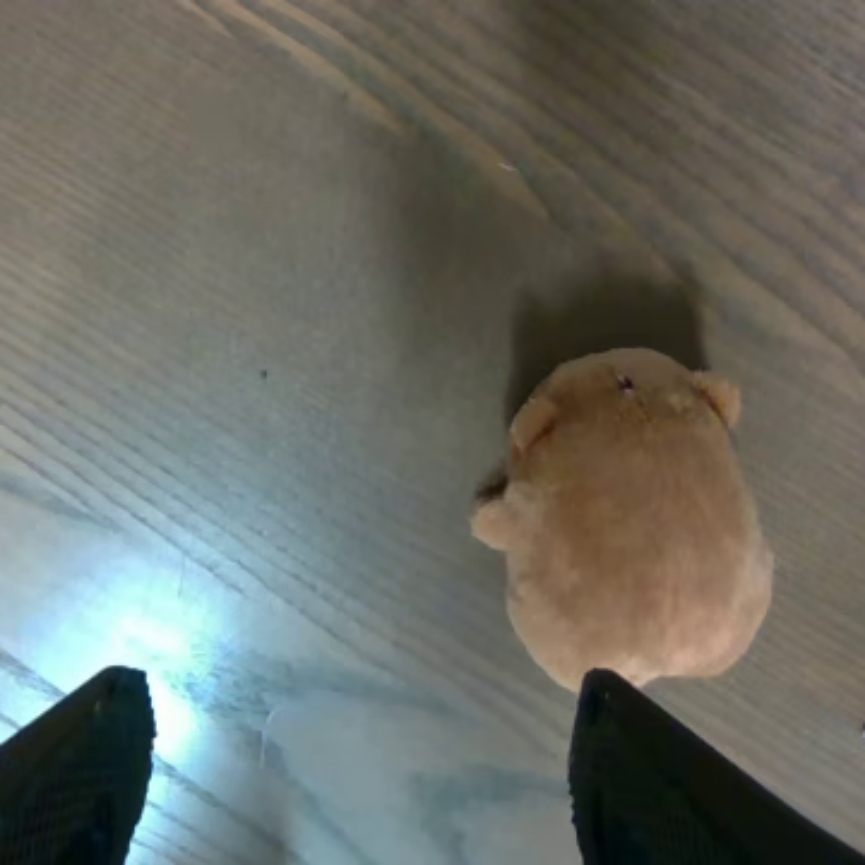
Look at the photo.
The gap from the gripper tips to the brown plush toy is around 146mm.
